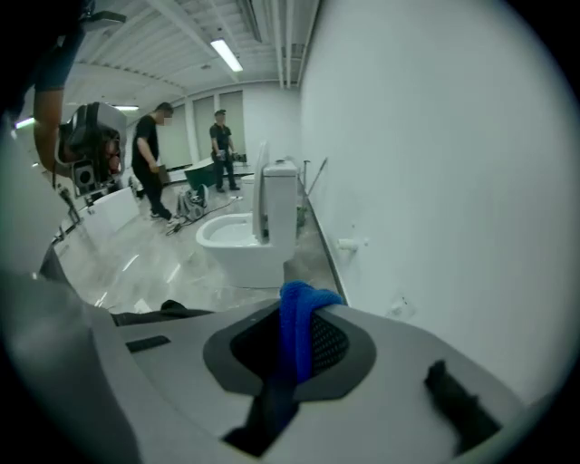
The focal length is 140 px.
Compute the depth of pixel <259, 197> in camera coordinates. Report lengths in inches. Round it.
20

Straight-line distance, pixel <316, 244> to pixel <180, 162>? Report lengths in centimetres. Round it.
510

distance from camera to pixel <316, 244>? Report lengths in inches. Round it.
49

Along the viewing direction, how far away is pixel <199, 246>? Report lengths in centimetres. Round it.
117

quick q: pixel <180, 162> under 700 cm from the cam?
Yes

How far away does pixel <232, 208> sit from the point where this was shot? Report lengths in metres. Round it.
1.82

